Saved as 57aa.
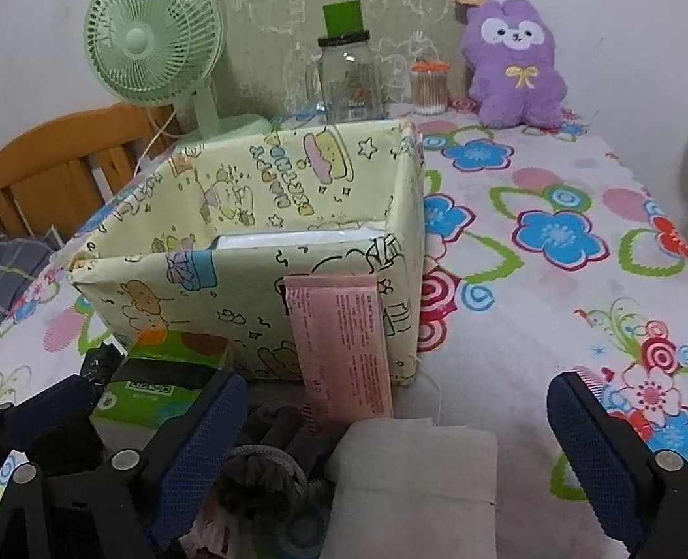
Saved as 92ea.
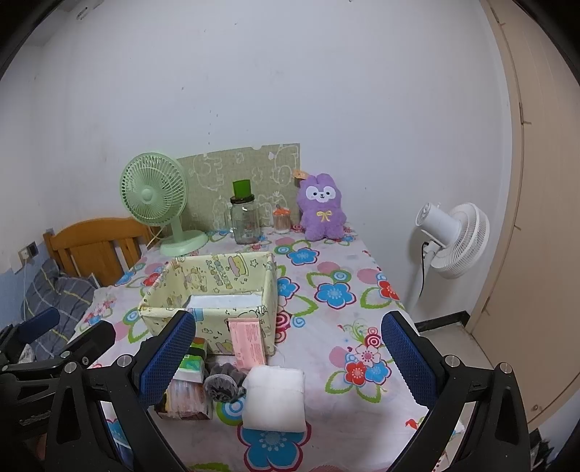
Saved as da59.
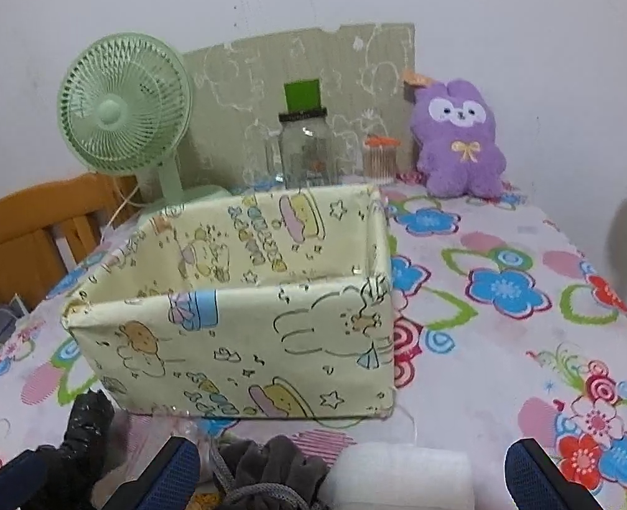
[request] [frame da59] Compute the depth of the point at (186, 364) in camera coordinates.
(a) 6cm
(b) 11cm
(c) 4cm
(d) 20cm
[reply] d
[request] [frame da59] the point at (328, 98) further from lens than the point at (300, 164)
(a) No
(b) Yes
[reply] b
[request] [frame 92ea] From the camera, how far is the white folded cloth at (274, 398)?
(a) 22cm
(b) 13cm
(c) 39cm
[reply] a
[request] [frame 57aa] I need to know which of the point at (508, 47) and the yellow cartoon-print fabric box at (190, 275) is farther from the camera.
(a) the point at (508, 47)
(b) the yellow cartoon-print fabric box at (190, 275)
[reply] a
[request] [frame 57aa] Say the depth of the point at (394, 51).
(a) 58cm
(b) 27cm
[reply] a
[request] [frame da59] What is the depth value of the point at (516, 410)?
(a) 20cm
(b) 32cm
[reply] a
